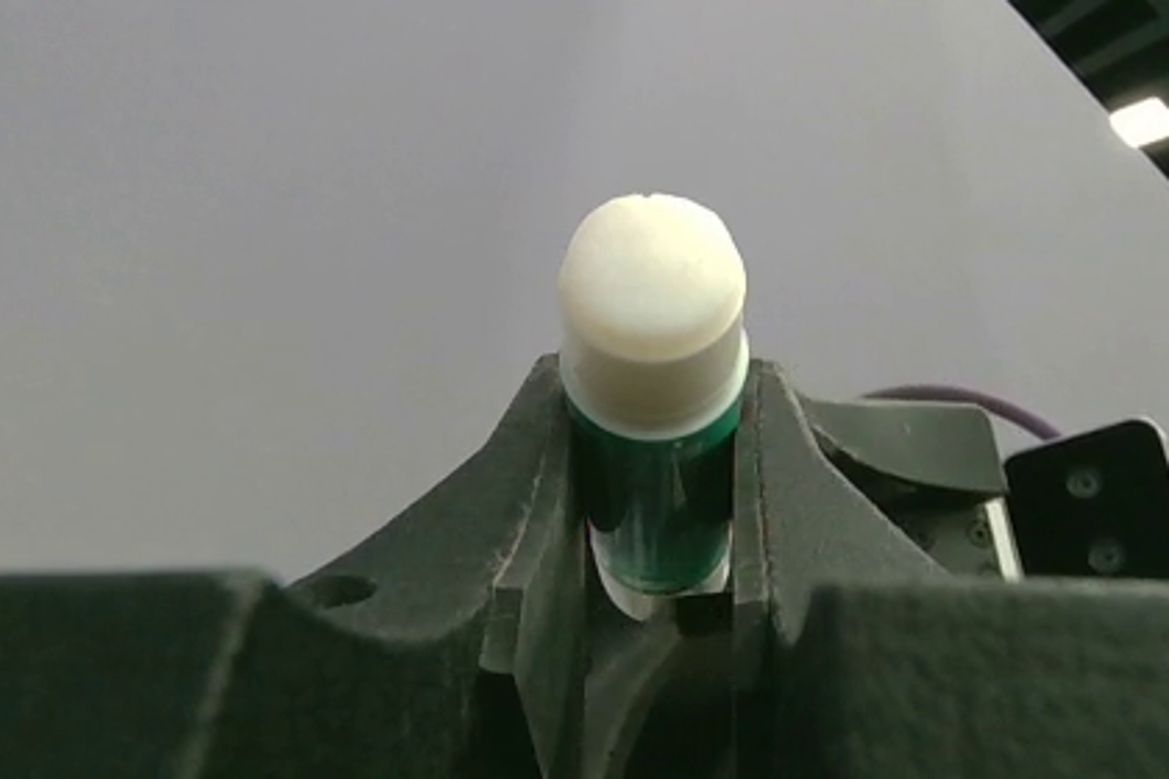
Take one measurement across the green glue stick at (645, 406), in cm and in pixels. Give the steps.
Physical span ≈ 1.7 cm
Endpoints: (571, 406), (738, 406)
Span in pixels = 738 - 571 = 167 px
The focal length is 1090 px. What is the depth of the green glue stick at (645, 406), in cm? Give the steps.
Distance from the camera = focal length × physical span / span in pixels = 1090 × 1.7 / 167 = 11.1 cm
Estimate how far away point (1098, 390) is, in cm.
84.7
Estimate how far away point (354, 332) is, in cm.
80.2
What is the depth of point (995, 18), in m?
0.859
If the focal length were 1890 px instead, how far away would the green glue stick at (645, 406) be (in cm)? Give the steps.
Distance from the camera = focal length × physical span / span in pixels = 1890 × 1.7 / 167 = 19.2 cm
